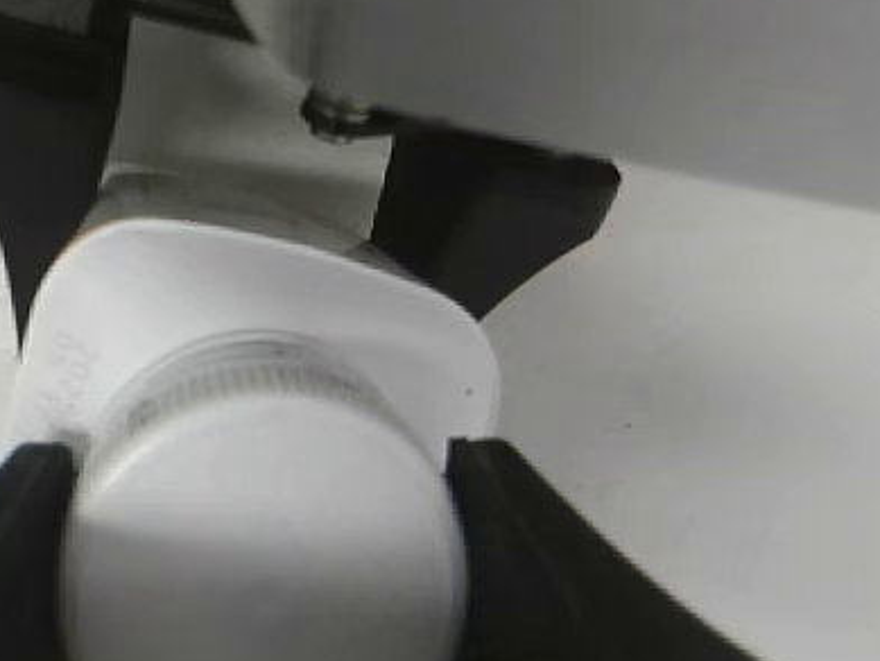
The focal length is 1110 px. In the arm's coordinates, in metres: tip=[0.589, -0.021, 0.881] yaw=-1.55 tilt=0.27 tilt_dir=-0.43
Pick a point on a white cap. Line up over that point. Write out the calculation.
White cap: pixel (259, 610)
Spot straight below the gripper: (264, 521)
Offset right in the image: about -0.004 m
Offset up in the image: about 0.004 m
Image right, in the arm's axes = (cos(yaw), sin(yaw)) = (cos(-1.55), sin(-1.55)) = (0.021, -1.000)
Image up, in the arm's axes = (-sin(yaw), cos(yaw)) = (1.000, 0.021)
Move = offset right * image right + offset up * image up = -0.004 * (0.021, -1.000) + 0.004 * (1.000, 0.021) = (0.004, 0.004) m
Target = tip + move = (0.589, -0.021) + (0.004, 0.004) = (0.593, -0.017) m
Distance to move = sqrt(0.004^2 + 0.004^2) = 0.006 m
Lined up before moving (within 0.02 m)? 0.006 < 0.02, so yes
